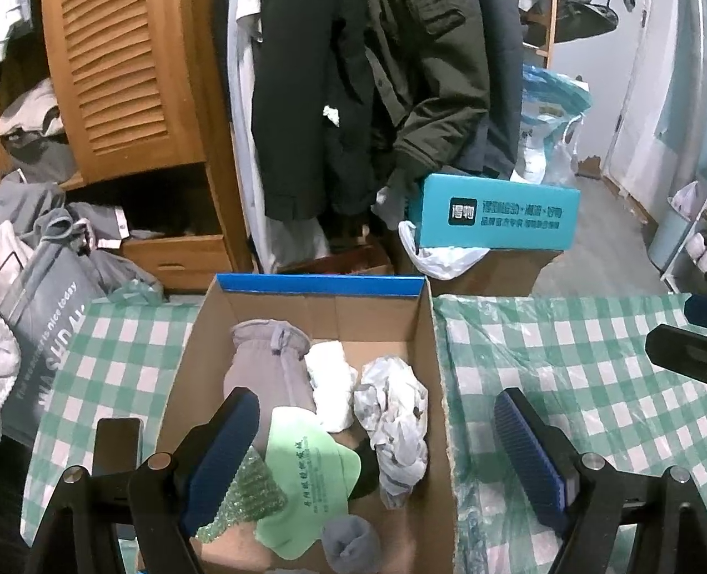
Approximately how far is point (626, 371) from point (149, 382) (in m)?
0.669

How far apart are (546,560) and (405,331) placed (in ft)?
1.008

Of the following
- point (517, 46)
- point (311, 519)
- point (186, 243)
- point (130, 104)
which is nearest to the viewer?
point (311, 519)

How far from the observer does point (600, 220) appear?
1270 mm

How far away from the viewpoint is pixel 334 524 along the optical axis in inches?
9.98

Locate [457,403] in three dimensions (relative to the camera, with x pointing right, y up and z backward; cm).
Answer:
(11.2, -12.7, -34.3)

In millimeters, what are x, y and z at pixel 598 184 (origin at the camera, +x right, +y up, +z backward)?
(1395, 608, -1520)

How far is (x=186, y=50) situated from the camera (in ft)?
1.539

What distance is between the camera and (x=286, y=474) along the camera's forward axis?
10.81 inches

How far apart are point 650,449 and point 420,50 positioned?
0.718 meters

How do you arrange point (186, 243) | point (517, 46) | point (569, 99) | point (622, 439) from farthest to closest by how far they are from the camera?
point (186, 243)
point (569, 99)
point (517, 46)
point (622, 439)

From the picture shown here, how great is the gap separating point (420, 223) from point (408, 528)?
480 millimetres

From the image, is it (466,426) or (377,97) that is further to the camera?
(377,97)

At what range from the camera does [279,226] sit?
0.775 meters

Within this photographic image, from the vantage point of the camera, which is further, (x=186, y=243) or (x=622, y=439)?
(x=186, y=243)

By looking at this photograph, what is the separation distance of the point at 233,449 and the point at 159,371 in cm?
37.8

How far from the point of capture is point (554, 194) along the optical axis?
1.849 ft

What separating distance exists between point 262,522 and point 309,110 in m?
0.579

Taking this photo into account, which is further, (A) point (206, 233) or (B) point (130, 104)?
(A) point (206, 233)

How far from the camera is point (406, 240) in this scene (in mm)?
609

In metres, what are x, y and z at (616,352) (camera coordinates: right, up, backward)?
(0.389, -0.095, -0.389)

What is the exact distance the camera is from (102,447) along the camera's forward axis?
0.303 m

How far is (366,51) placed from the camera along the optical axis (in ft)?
1.693
